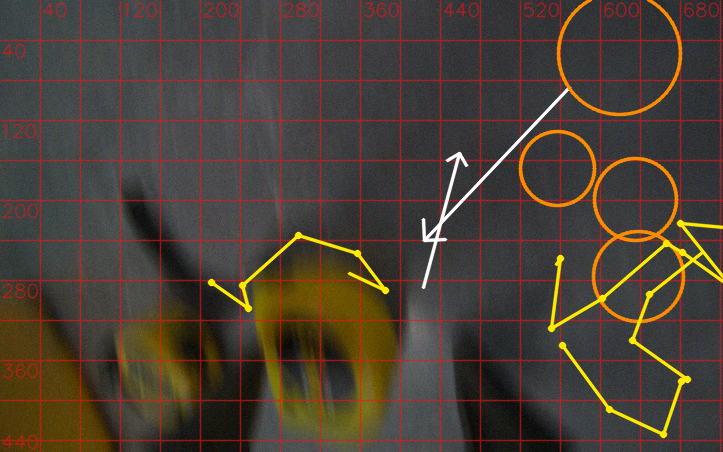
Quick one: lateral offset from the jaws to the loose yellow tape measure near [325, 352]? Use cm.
1.1 cm to the left
